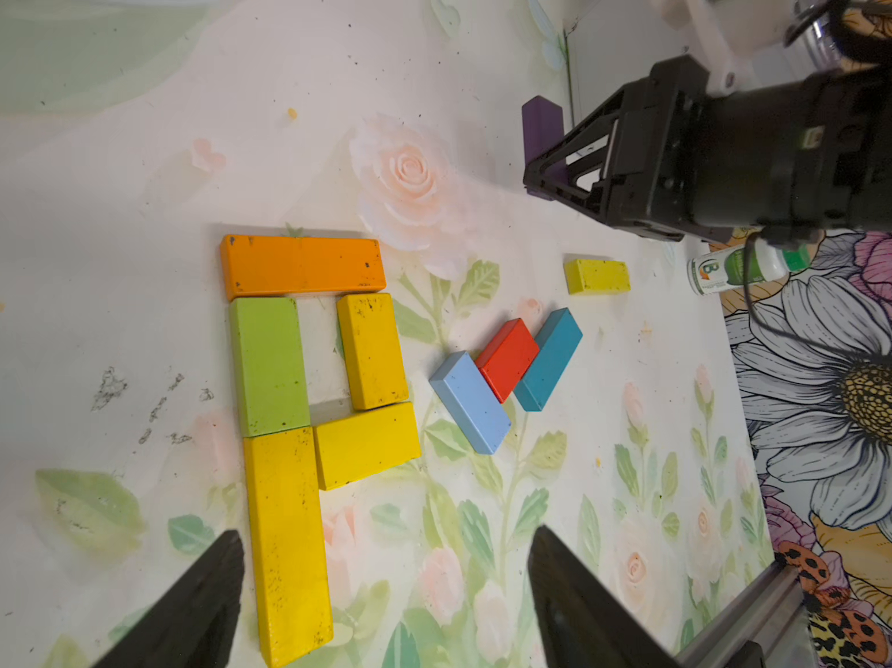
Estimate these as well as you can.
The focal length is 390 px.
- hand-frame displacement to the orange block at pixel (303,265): left by 45 millimetres, then up by 27 millimetres, then forward by 132 millimetres
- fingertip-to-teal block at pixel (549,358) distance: 240 millimetres
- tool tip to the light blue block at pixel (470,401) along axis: 140 millimetres
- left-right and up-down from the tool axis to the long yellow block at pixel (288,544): left by 46 millimetres, then down by 68 millimetres
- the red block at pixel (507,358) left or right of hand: right
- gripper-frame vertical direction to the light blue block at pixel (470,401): down
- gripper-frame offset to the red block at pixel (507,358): right by 82 millimetres, then down by 50 millimetres, then forward by 175 millimetres
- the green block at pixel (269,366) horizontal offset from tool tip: left by 57 millimetres
